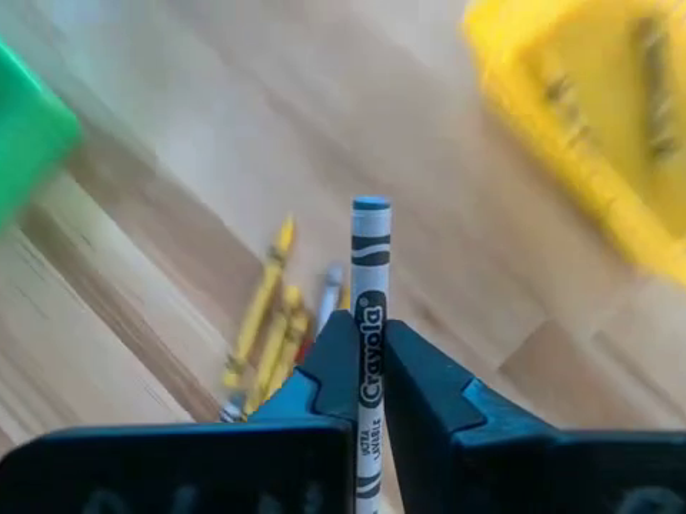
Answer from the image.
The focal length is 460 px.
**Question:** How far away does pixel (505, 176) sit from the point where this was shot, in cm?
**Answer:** Somewhere near 23.7 cm.

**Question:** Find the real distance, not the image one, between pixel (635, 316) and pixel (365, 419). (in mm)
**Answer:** That's roughly 190 mm.

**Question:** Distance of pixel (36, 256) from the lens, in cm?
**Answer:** Pixel (36, 256) sits about 26.4 cm away.

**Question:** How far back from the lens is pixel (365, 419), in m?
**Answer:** 0.097 m, roughly.

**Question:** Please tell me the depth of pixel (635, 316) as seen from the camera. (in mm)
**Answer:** About 227 mm.

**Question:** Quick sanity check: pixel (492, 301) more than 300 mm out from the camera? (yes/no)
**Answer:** no

